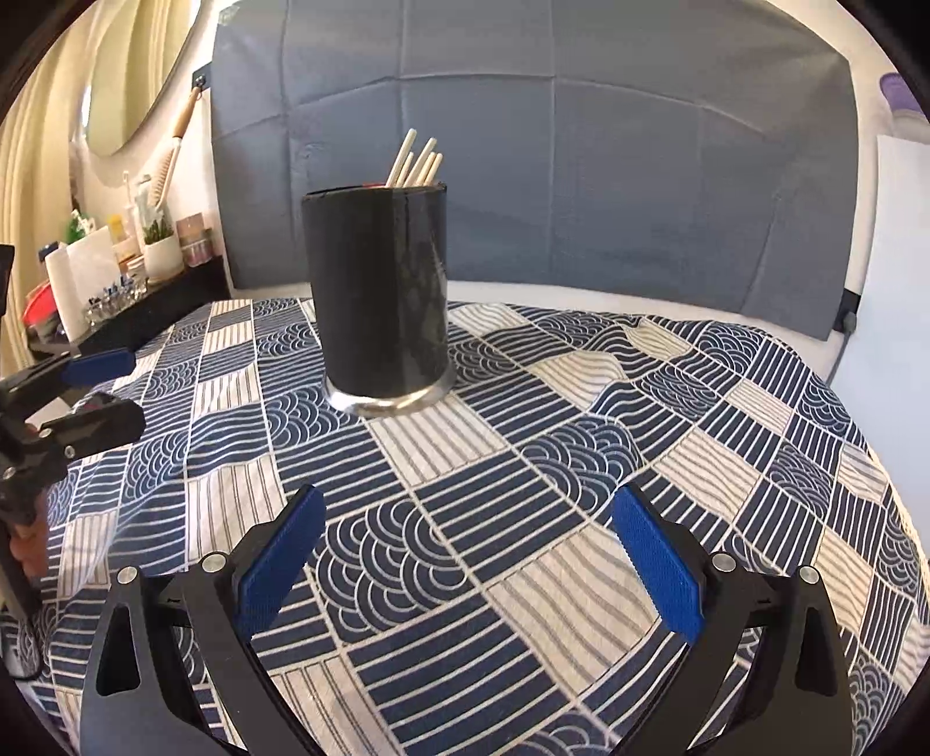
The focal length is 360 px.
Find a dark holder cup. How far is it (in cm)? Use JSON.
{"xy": [376, 245], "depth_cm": 20.1}
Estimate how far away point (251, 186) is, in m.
0.46
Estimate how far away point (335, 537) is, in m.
0.17
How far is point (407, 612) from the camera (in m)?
0.14
